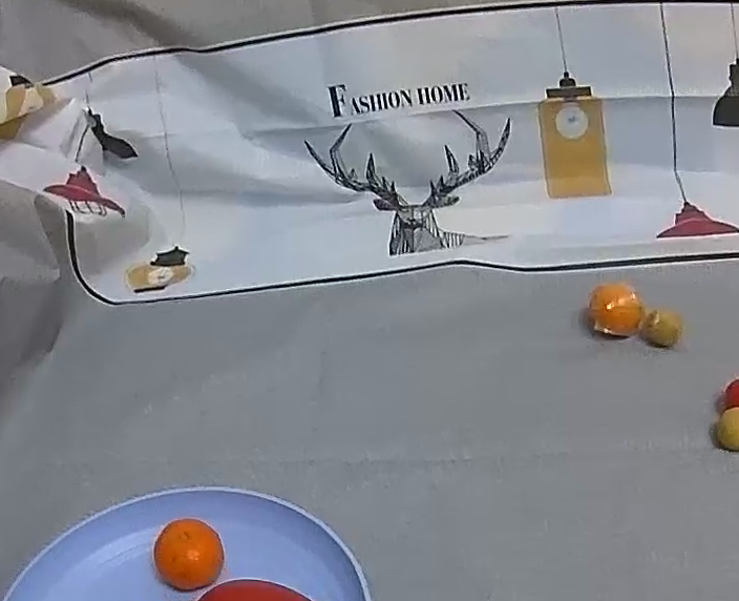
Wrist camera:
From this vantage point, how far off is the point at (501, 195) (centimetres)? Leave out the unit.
72.4
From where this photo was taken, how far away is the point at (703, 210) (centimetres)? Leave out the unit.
66.5
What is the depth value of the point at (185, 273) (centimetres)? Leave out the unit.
69.7
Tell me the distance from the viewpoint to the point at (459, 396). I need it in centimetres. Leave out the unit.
51.5
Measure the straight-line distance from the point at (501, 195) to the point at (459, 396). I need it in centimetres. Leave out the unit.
27.2
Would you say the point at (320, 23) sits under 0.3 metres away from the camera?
No
